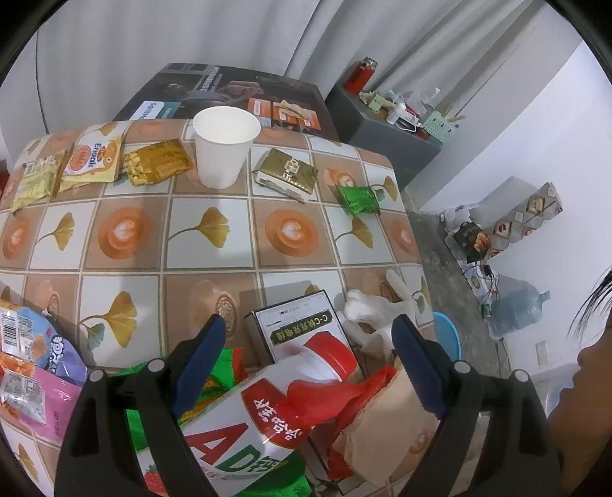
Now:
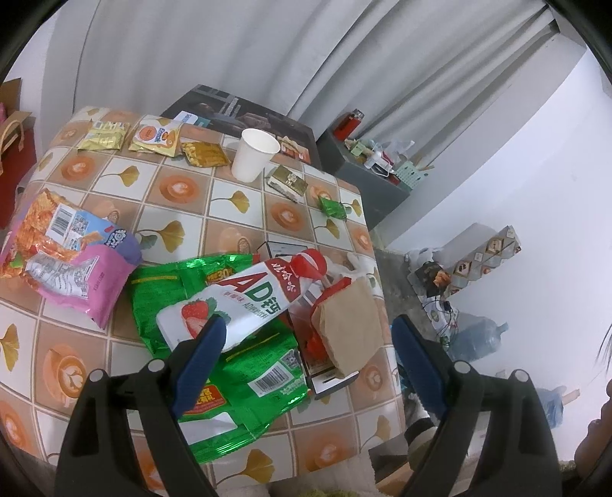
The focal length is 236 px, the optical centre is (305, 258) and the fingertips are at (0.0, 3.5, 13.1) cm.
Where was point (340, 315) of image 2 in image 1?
[377, 431]
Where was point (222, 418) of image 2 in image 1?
out of view
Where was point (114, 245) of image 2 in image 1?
[54, 368]
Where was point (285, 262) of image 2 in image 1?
[278, 395]
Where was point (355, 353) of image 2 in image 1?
[396, 458]
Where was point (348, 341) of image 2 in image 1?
[388, 454]
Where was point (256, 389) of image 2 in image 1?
out of view
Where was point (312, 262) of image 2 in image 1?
[324, 376]
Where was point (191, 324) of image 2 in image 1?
out of view
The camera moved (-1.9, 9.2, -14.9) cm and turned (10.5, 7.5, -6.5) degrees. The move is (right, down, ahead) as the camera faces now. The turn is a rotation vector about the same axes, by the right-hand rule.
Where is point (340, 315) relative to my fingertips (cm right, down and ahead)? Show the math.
Match in image 1: (377, 431)
Lens distortion: too large to triangulate
Depth by eye ≈ 26.1 cm
Right of the camera ≈ 3.9 cm
Down from the camera ≈ 6.6 cm
From the fingertips = (right, down, depth) - fingertips = (3.9, 6.6, 26.1) - (0.0, 3.5, 13.1) = (3.9, 3.1, 13.0) cm
Would the fingertips close on that exact spot? no
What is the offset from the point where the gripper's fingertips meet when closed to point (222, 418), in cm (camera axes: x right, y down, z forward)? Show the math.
Match in image 1: out of view, so can't triangulate
Depth by eye ≈ 15.5 cm
Right of the camera ≈ -7.0 cm
Down from the camera ≈ 13.5 cm
From the fingertips = (right, down, depth) - fingertips = (-7.0, 13.5, 15.5) - (0.0, 3.5, 13.1) = (-7.0, 10.0, 2.4) cm
Would the fingertips close on that exact spot? no
